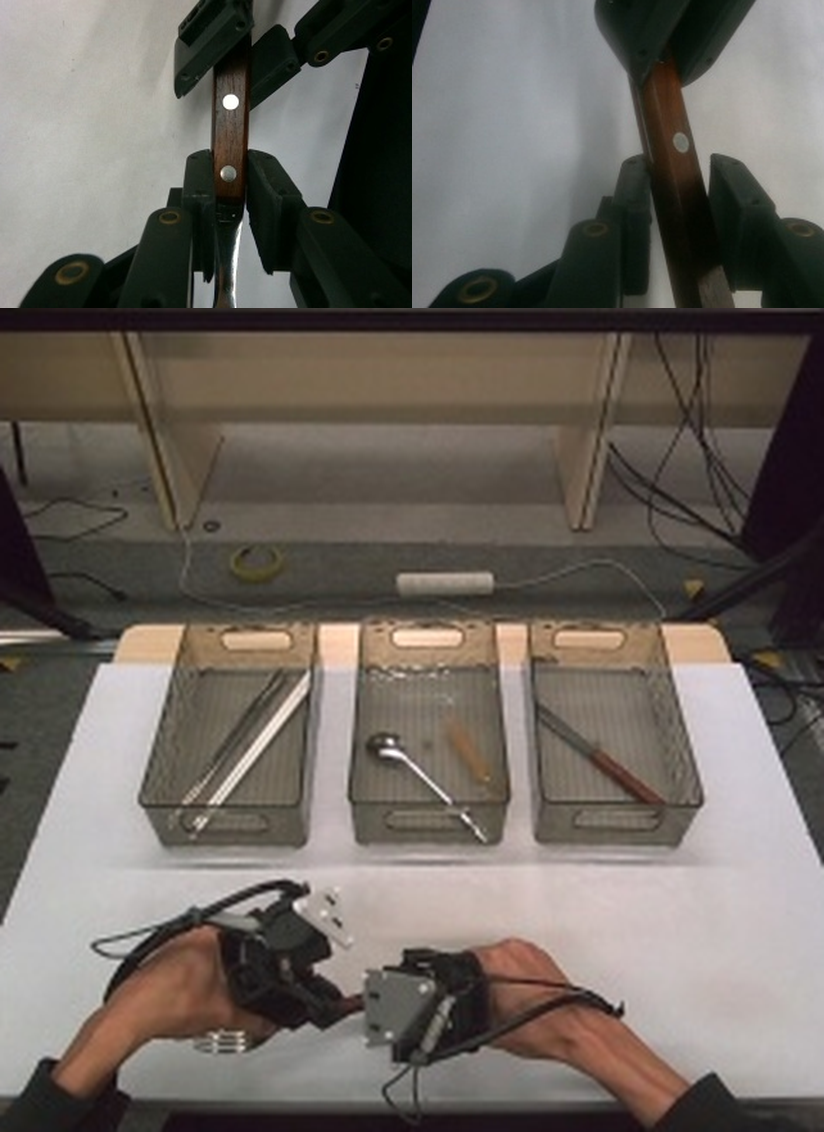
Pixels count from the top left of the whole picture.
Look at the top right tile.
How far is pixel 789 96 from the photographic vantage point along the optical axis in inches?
6.33

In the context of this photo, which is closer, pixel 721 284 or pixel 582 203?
pixel 721 284

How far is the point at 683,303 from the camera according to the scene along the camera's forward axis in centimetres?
7.0

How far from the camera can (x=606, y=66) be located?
126mm

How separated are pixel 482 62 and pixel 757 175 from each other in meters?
0.121

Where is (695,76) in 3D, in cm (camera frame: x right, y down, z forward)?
(2.4, -2.4, 9.5)

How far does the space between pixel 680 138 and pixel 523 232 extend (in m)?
0.059

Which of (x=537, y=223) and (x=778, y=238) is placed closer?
(x=778, y=238)

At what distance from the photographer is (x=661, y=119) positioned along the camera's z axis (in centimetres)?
7.6

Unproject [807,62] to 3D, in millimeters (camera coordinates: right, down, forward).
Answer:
(113, -55, 174)

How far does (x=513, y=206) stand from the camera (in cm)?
10.1

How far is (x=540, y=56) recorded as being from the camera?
0.117 meters

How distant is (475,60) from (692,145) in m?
0.078

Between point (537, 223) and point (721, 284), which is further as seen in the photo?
point (537, 223)

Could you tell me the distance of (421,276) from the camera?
9.0 centimetres

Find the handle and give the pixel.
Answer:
(675, 173)

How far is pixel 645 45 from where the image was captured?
77 mm

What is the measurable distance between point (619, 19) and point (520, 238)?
71mm
